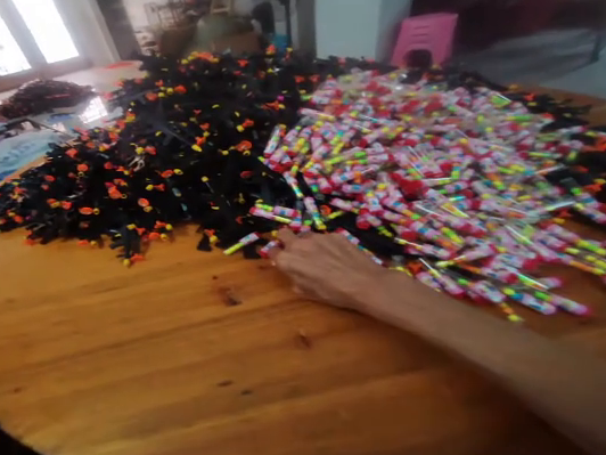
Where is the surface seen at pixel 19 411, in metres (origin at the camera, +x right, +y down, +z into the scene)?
(-0.261, 0.233, 0.297)

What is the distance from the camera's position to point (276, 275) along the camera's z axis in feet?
1.470

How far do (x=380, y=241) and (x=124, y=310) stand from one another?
31.5 cm

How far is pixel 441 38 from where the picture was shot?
2.777 metres

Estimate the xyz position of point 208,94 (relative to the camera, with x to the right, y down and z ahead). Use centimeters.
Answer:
(-13.0, -25.2, 47.6)

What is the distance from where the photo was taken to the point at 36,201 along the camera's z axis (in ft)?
1.711

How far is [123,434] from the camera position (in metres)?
0.297

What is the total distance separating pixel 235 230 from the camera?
18.84 inches

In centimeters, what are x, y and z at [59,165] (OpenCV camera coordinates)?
(-45.7, -15.2, 57.1)

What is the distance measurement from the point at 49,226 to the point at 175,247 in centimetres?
22.0

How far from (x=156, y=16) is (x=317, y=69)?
6.843m

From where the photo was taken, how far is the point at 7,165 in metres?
1.328

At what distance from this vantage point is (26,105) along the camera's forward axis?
207.0 cm

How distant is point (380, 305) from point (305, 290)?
0.069m

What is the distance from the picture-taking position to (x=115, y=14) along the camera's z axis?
5.859 meters

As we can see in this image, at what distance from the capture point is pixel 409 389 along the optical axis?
0.349 m

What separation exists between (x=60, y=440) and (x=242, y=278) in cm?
26.0
